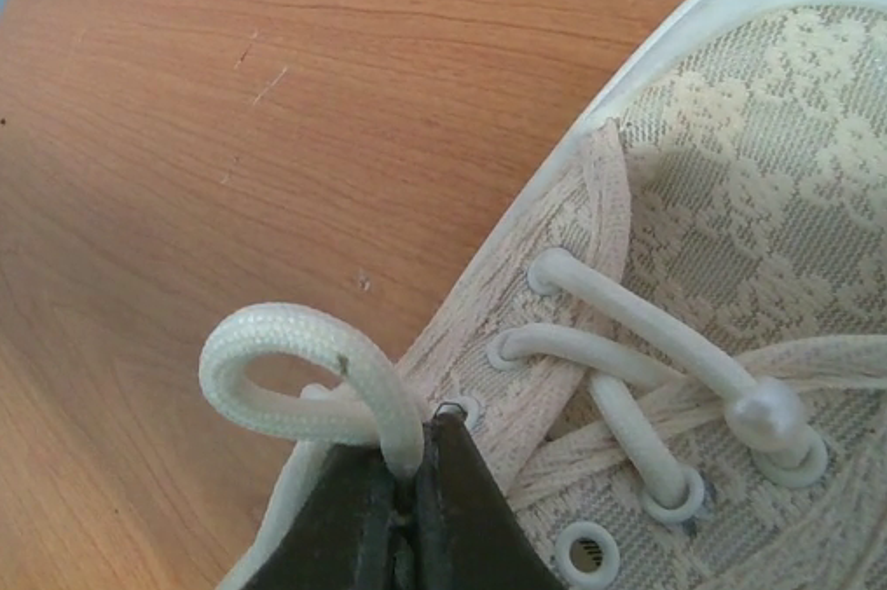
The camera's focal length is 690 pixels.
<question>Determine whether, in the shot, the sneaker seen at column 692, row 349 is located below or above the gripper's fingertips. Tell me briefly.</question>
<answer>In the shot, the sneaker seen at column 692, row 349 is above the gripper's fingertips.</answer>
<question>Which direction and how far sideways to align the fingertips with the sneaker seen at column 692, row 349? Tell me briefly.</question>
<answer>0.043 metres right to line up with the sneaker seen at column 692, row 349.</answer>
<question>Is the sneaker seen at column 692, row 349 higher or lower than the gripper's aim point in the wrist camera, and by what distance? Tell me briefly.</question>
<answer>Offset is 0.009 metres up.</answer>
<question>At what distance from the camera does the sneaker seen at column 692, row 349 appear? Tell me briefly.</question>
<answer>0.101 metres, roughly.</answer>
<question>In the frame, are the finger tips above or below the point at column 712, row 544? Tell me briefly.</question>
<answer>In the frame, the finger tips are above the point at column 712, row 544.</answer>
